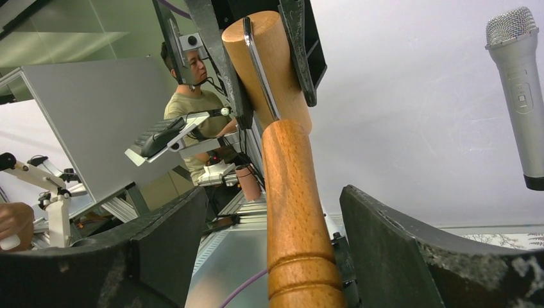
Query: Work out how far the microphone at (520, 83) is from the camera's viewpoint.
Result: 13.1 inches
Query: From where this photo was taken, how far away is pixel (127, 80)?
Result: 90.9 inches
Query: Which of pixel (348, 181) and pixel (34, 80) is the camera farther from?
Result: Pixel (34, 80)
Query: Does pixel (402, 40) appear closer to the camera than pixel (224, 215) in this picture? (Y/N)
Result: Y
